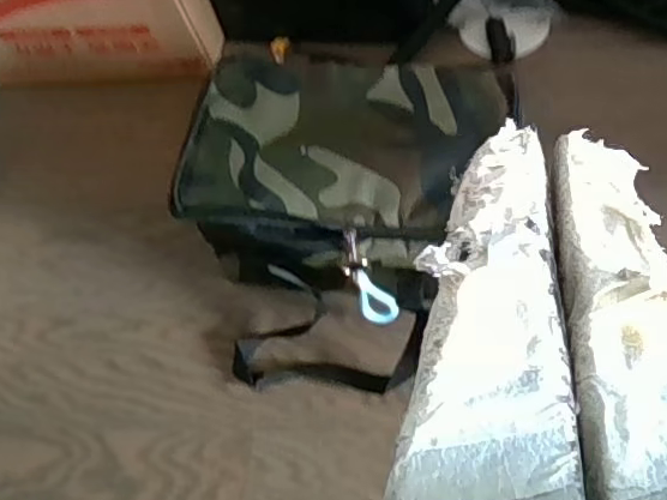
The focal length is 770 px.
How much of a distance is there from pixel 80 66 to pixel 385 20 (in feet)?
1.32

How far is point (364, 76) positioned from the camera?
2.548 ft

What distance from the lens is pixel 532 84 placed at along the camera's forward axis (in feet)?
3.09

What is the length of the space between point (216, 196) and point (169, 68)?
0.38 m

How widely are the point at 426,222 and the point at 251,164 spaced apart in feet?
0.58

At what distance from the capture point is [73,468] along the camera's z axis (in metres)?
0.84

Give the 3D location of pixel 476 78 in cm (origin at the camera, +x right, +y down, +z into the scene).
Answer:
(14.1, -16.8, 74.2)

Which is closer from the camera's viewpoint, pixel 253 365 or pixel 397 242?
pixel 397 242

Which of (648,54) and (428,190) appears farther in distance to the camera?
(648,54)

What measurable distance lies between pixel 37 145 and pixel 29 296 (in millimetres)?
220

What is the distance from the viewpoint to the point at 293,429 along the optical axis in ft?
2.62

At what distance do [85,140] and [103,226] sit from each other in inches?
5.56

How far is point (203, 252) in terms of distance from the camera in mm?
928

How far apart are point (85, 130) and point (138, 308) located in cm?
28.7

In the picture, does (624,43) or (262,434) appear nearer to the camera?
(262,434)

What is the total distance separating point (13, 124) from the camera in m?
1.09

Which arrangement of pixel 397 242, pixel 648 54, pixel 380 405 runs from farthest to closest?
pixel 648 54, pixel 380 405, pixel 397 242

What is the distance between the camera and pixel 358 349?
82.0 cm

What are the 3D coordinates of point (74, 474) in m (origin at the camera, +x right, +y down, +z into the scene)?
(-0.248, 0.220, 0.832)

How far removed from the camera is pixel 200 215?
0.74 metres

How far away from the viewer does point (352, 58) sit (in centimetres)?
102.7

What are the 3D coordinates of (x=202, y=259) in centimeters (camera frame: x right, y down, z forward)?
(-14.4, 1.0, 92.3)

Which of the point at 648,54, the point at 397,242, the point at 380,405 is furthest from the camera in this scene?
the point at 648,54
